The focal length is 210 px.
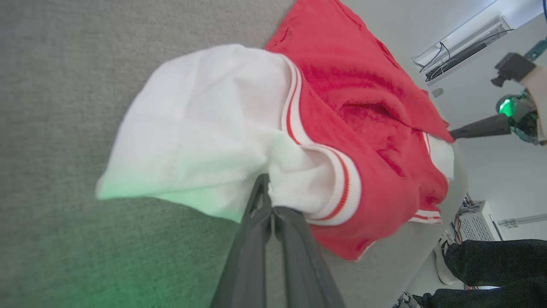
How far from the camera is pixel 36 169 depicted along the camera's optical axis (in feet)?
0.28

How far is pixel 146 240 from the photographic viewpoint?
0.324 ft

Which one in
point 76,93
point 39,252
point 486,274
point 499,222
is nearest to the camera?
point 39,252

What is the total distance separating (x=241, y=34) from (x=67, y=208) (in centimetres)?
17.6

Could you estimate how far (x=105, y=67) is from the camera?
116 millimetres

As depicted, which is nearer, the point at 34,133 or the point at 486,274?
the point at 34,133

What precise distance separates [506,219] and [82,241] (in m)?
2.02

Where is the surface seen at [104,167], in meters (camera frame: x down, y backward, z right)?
(0.009, -0.099, -0.079)

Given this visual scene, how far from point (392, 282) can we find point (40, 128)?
10.78 inches

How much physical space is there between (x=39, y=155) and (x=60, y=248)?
0.04 m

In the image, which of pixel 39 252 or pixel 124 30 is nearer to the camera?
pixel 39 252

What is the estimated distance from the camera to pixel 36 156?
8.7cm

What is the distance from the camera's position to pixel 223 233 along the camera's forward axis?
0.389 ft

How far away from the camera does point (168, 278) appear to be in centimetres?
9.9

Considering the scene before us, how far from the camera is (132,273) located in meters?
0.09

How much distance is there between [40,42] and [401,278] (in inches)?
12.73

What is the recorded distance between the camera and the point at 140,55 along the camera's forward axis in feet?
0.43

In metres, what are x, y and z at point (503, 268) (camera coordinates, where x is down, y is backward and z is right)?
(0.453, -0.744, 0.881)

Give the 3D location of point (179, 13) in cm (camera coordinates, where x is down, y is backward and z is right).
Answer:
(-10.6, -16.3, -7.3)

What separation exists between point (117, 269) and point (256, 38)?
19.9 centimetres

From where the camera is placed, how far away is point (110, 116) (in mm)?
108

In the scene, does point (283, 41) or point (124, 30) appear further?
point (283, 41)

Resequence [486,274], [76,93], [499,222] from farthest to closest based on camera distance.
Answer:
1. [499,222]
2. [486,274]
3. [76,93]
